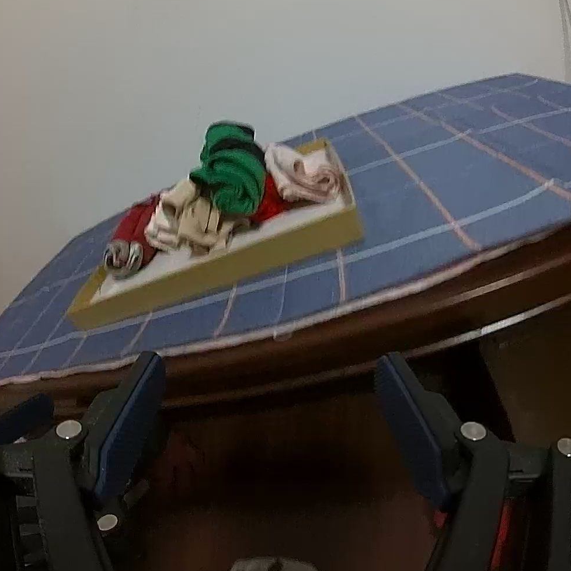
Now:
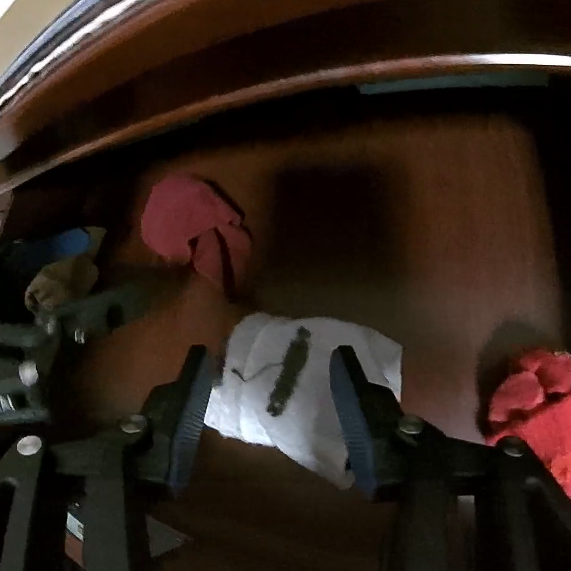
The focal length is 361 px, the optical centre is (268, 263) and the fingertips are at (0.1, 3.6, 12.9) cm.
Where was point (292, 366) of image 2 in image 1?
out of view
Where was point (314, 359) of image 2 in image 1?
out of view
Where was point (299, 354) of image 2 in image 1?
[276, 568]
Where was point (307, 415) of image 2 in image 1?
out of view
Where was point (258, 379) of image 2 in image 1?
out of view
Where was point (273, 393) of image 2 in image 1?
out of view
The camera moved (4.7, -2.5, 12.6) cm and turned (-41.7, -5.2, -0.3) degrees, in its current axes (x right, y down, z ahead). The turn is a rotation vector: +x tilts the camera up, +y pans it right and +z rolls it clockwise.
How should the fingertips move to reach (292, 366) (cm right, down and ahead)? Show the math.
Same point in image 1: out of view, so can't triangulate
Depth by eye ≈ 17.5 cm
Right of the camera = (x − centre x) × depth / focal length = (292 − 268) × 17.5 / 361 = 1.2 cm
Down from the camera = (y − centre y) × depth / focal length = (366 − 263) × 17.5 / 361 = 5.0 cm
From the fingertips = (right, down, depth) − fingertips = (1.2, 5.0, 17.5) − (0.1, 3.6, 12.9) = (1.1, 1.4, 4.6) cm
Between the fingers? no
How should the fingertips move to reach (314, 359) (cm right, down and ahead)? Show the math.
Same point in image 1: out of view, so can't triangulate
Depth by eye ≈ 17.4 cm
Right of the camera ≈ 2.3 cm
Down from the camera ≈ 4.8 cm
From the fingertips = (right, down, depth) − fingertips = (2.3, 4.8, 17.4) − (0.1, 3.6, 12.9) = (2.2, 1.2, 4.5) cm
Between the fingers? no
